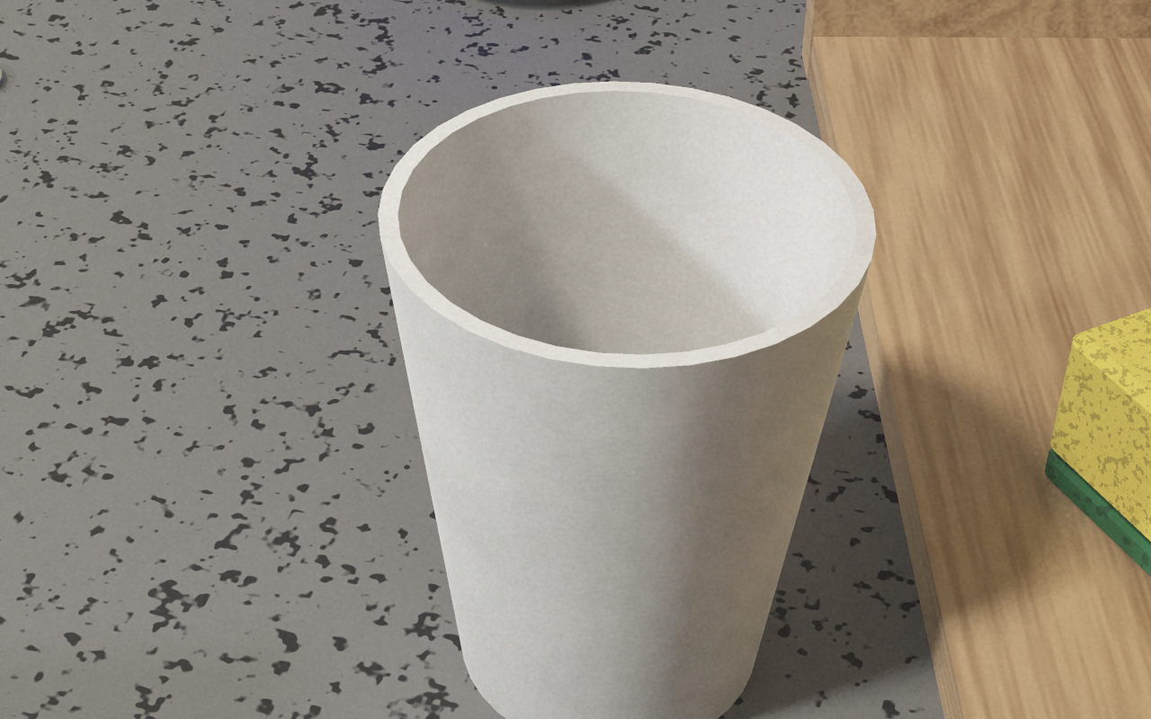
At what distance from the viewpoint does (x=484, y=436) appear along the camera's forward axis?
0.31m

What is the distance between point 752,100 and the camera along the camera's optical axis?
0.53m

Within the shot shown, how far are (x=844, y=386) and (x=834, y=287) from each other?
133mm

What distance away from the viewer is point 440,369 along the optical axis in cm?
31.2

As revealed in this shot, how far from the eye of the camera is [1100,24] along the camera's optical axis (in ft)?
1.73

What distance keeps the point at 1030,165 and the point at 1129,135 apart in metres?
0.03

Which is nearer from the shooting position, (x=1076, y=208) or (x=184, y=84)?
(x=1076, y=208)

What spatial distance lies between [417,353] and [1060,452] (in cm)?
13.8

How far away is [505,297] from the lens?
1.192 feet

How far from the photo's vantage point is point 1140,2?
1.718ft

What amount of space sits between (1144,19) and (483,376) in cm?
28.5

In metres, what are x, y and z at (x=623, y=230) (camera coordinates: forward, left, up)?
(0.364, -0.008, 0.022)

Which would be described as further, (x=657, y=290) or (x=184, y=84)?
(x=184, y=84)

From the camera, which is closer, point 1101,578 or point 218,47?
point 1101,578

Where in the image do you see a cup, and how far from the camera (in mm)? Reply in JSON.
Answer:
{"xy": [615, 459], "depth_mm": 308}

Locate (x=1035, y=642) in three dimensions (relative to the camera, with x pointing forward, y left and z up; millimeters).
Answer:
(367, -80, -49)

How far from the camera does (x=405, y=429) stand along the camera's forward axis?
42.6 centimetres

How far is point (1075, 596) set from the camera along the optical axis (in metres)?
0.38
